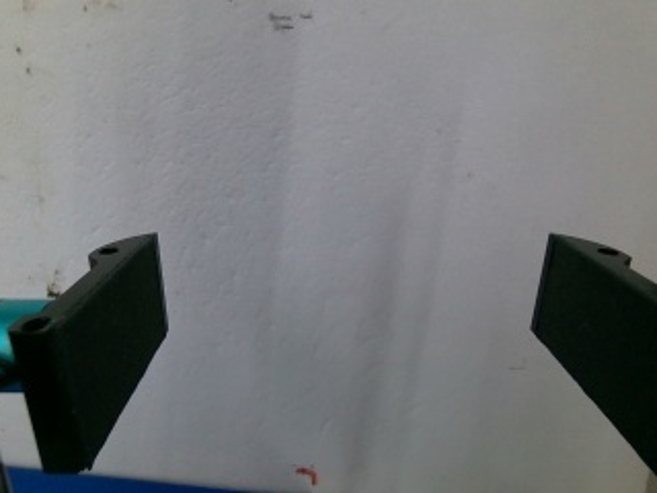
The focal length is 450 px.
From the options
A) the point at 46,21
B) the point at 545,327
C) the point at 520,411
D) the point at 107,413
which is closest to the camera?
the point at 107,413

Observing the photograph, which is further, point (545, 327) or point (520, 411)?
point (520, 411)

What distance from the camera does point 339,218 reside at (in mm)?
178

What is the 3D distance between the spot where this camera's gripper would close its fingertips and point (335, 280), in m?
0.069

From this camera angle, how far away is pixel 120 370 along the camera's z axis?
0.263 ft

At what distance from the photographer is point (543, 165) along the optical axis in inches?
6.82

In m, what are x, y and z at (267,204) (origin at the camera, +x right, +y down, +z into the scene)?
(-0.024, -0.017, 0.177)

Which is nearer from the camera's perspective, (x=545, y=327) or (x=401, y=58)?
(x=545, y=327)

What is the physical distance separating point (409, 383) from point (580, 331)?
4.14 inches

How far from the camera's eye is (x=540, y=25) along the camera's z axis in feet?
0.539

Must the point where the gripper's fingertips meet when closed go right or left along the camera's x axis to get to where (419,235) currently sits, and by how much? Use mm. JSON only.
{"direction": "right", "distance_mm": 31}

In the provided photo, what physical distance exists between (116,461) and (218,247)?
0.113m

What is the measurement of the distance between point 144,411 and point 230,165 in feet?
0.381

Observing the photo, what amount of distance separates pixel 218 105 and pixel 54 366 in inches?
5.12

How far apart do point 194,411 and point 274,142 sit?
0.399ft

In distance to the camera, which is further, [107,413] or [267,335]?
[267,335]

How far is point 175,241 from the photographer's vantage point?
0.593ft

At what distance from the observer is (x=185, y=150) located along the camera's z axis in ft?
0.571

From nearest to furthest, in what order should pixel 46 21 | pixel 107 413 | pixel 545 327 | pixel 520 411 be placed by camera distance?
1. pixel 107 413
2. pixel 545 327
3. pixel 46 21
4. pixel 520 411

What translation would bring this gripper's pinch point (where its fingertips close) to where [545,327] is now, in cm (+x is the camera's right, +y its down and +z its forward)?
(4.9, 1.3, -0.2)

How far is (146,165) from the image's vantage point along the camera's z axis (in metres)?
0.175

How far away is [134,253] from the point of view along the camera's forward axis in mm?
90

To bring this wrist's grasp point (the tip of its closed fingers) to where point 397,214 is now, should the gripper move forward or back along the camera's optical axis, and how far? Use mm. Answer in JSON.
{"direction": "forward", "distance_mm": 64}

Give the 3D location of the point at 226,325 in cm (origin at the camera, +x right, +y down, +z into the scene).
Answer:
(-4.3, 3.3, 18.7)

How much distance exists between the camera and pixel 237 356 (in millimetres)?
189

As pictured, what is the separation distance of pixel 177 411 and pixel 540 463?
160 mm

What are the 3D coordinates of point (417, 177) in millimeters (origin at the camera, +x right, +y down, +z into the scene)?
(34, -27, 175)
